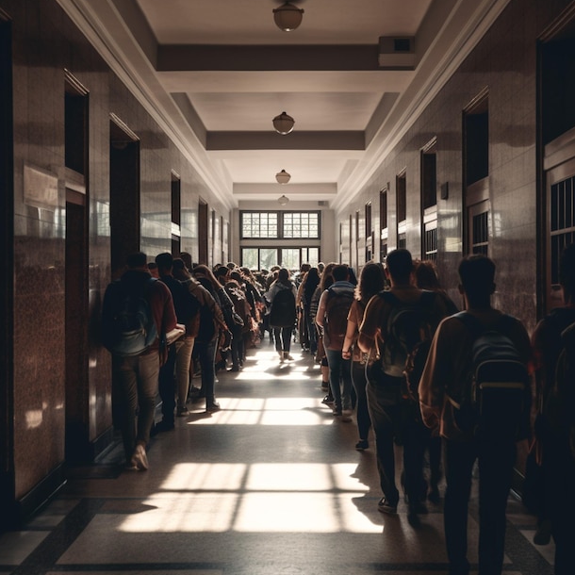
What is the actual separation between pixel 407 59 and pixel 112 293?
12.2 feet

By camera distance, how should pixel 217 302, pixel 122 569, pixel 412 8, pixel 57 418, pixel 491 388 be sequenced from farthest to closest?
pixel 217 302 > pixel 412 8 > pixel 57 418 > pixel 122 569 > pixel 491 388

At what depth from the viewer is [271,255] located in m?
20.9

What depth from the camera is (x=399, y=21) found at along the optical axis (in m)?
5.91

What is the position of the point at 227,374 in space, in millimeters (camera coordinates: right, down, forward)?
(-831, 1211, 9076)

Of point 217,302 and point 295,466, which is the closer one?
point 295,466

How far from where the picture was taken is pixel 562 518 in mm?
2276

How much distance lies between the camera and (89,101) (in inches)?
194

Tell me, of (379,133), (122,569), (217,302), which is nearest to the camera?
(122,569)

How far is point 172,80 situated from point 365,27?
2.02 meters

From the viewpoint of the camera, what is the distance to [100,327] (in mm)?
5074

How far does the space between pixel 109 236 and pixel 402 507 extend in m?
3.35

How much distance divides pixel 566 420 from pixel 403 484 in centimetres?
169

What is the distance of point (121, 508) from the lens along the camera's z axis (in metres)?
3.77

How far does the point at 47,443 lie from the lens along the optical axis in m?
4.03

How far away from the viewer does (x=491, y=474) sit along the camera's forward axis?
2468 mm

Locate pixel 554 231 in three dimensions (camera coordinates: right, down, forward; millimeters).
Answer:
(1577, -331, 3858)

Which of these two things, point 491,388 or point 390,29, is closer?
point 491,388

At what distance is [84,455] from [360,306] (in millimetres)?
2312

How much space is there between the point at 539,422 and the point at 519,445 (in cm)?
210

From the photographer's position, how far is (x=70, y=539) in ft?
10.9

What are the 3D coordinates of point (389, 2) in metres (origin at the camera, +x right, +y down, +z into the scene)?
(0.86, -2.40, 5.50)
